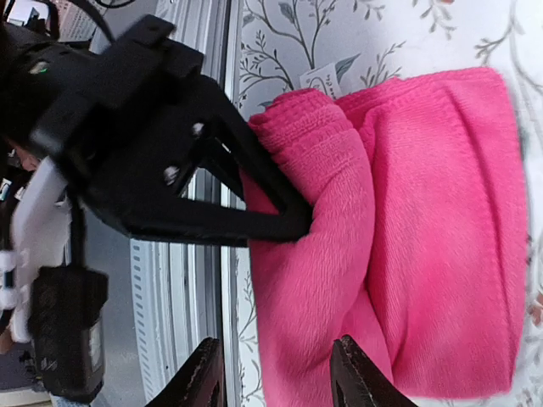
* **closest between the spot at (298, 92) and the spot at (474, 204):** spot at (474, 204)
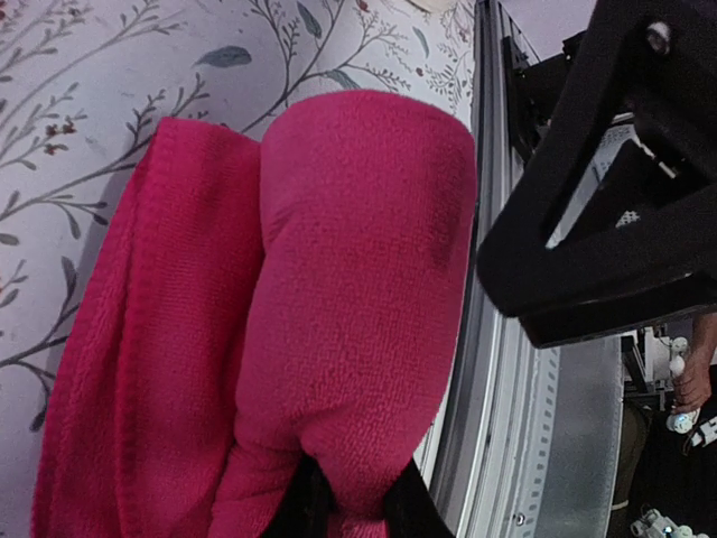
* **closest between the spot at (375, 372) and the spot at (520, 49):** spot at (375, 372)
